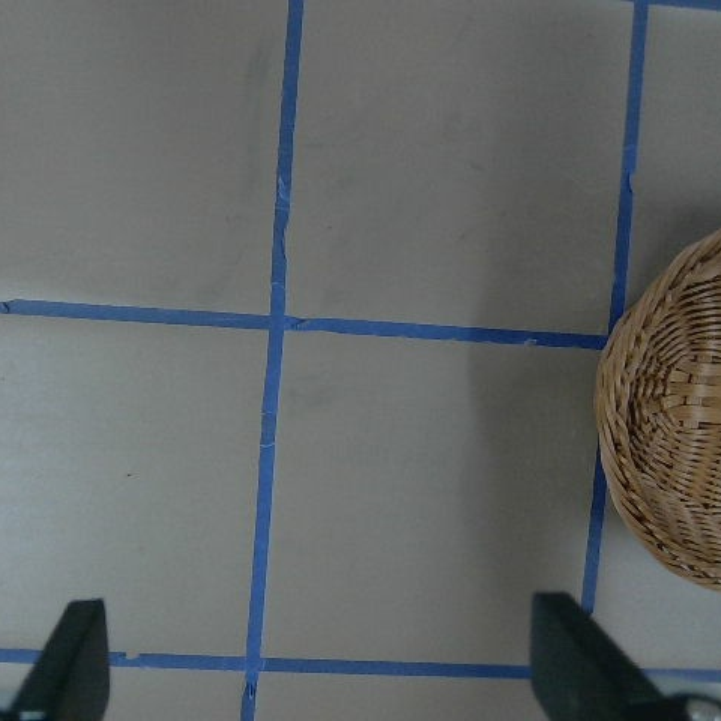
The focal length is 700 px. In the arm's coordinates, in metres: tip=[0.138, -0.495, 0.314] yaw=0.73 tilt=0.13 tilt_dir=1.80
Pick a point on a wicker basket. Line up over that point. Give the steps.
Wicker basket: pixel (669, 374)
Going straight down, the gripper lands at: (254, 445)
Gap right in the image ≈ 0.284 m
Gap up in the image ≈ 0.041 m
Image right, in the arm's axes = (cos(yaw), sin(yaw)) = (cos(0.73), sin(0.73)) = (0.745, 0.667)
Image up, in the arm's axes = (-sin(yaw), cos(yaw)) = (-0.667, 0.745)
Move = gap right * image right + gap up * image up = 0.284 * (0.745, 0.667) + 0.041 * (-0.667, 0.745) = (0.184, 0.220) m
Target = tip + move = (0.138, -0.495) + (0.184, 0.220) = (0.322, -0.275) m
Distance to move = sqrt(0.184^2 + 0.220^2) = 0.287 m
Lined up before the move (within 0.02 m)? 0.287 >= 0.02, so no
